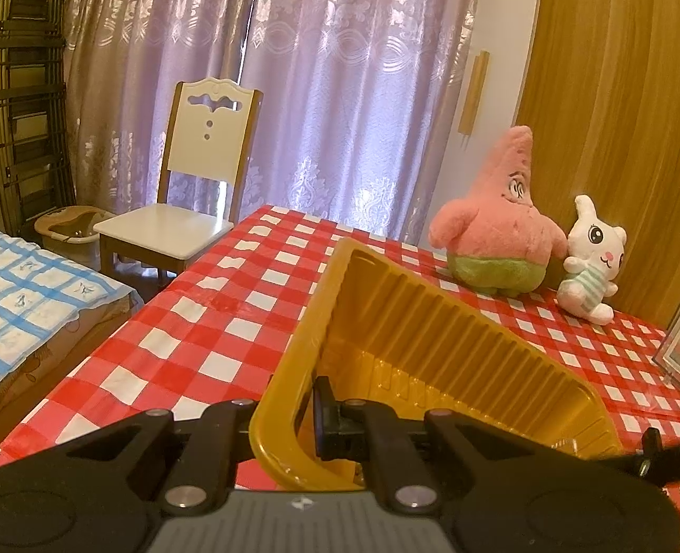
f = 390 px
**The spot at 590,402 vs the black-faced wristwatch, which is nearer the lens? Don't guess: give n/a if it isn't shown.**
n/a

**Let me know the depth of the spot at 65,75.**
~144.9 centimetres

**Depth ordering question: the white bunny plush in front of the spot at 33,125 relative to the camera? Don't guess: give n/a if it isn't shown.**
yes

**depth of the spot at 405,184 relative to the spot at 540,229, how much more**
~94.8 centimetres

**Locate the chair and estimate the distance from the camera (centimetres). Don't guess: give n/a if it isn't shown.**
169,228, 130.4 centimetres

